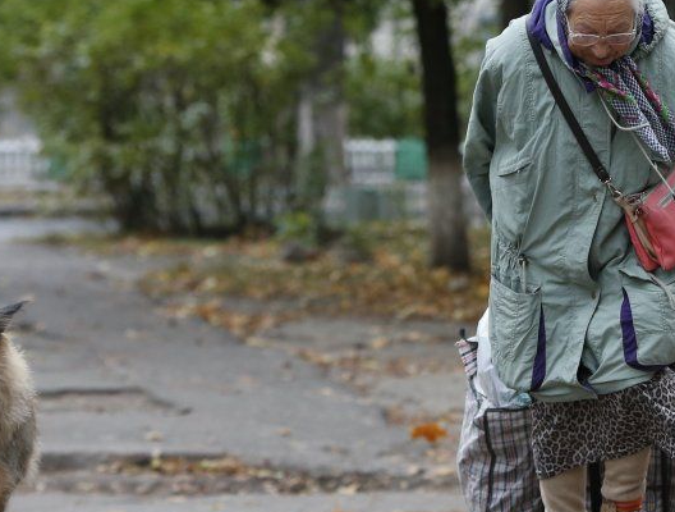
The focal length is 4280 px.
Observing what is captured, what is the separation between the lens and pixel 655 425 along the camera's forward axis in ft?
42.5

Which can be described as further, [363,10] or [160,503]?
[363,10]

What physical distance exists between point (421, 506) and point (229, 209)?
91.4 ft

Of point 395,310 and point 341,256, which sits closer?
point 395,310

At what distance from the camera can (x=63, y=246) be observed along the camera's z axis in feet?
150

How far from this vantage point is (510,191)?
12.8 meters

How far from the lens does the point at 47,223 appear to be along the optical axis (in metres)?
54.3

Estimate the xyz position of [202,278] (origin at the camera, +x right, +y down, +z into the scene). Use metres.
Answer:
(-1.20, 0.20, 38.12)

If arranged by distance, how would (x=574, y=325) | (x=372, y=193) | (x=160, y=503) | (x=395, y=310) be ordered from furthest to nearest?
(x=372, y=193)
(x=395, y=310)
(x=160, y=503)
(x=574, y=325)

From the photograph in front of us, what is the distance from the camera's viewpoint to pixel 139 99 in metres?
46.1

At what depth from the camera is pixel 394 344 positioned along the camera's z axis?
94.7 ft

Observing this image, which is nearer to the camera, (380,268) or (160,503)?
(160,503)

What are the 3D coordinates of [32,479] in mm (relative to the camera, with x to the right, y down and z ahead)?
(-953, 697, 13405)

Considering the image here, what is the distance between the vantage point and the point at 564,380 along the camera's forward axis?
491 inches

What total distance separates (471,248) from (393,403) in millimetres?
19295

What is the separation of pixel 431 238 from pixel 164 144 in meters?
7.70

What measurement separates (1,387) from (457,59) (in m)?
40.8

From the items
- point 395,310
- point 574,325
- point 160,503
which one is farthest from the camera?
point 395,310

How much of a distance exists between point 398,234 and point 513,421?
34.7 meters

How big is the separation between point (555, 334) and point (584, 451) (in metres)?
0.56

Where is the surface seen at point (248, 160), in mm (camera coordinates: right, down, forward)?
(-965, -1035, 46545)

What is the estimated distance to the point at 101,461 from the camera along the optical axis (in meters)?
21.4

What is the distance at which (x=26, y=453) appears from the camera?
1304 centimetres
